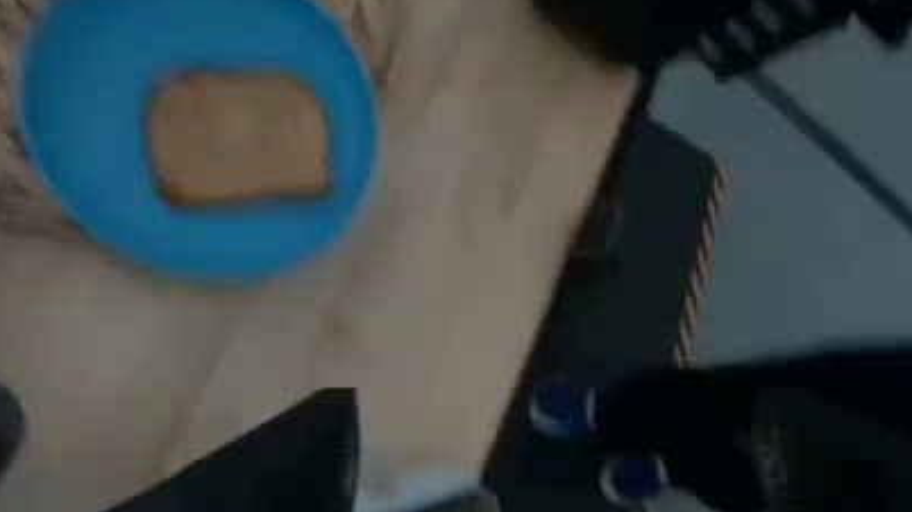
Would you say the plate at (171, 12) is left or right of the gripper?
With respect to the fingers, the plate at (171, 12) is located on the left.
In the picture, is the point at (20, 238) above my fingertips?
Yes.
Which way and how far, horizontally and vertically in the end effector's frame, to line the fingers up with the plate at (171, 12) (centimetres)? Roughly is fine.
In the gripper frame, pointing the fingers straight at the plate at (171, 12) calls for a shift of 21 centimetres to the left and 7 centimetres up.
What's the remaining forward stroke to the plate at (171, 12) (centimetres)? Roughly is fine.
Counting only the direction the gripper points, the plate at (171, 12) is ahead of the jaw tips by 38 centimetres.
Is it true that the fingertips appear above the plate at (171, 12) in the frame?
No.
